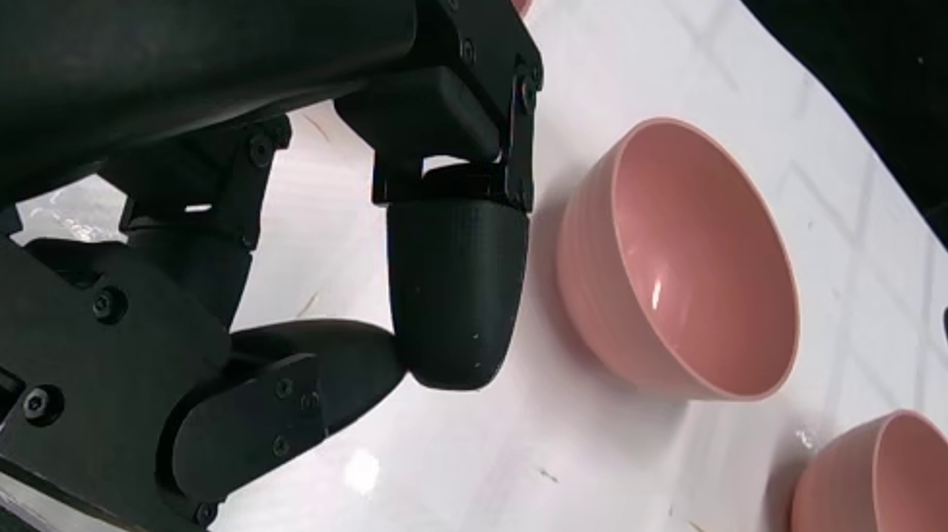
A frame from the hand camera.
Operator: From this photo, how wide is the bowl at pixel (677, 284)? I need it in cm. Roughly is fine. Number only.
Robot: 12
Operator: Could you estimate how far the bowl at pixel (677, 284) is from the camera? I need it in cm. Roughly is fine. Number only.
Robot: 36
